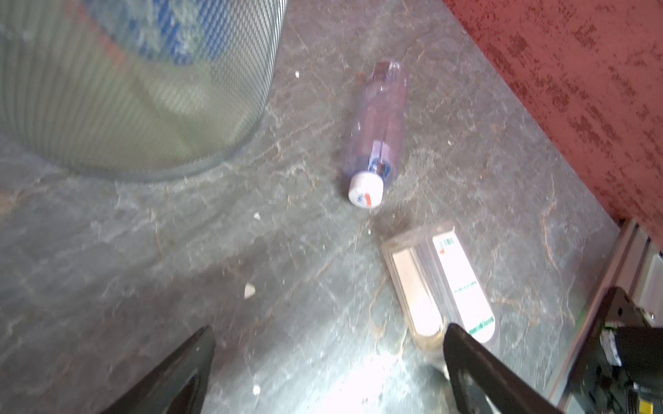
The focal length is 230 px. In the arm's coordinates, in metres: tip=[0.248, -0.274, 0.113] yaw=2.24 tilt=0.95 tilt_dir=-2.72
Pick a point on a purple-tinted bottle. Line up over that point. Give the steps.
Purple-tinted bottle: at (378, 131)
Going straight down, the gripper lands at: (283, 332)
Gap right in the image ≈ 0.071 m
Gap up in the image ≈ 0.163 m
Image right, in the arm's axes = (cos(yaw), sin(yaw)) = (cos(2.24), sin(2.24)) = (-0.620, 0.784)
Image up, in the arm's axes = (-sin(yaw), cos(yaw)) = (-0.784, -0.620)
Move = gap right * image right + gap up * image up = 0.071 * (-0.620, 0.784) + 0.163 * (-0.784, -0.620) = (-0.172, -0.045) m
New position = tip + move = (0.248, -0.274) + (-0.172, -0.045) = (0.076, -0.319) m
Distance to move = sqrt((-0.172)^2 + (-0.045)^2) = 0.178 m
Lined up before moving (within 0.02 m)? 0.178 >= 0.02, so no
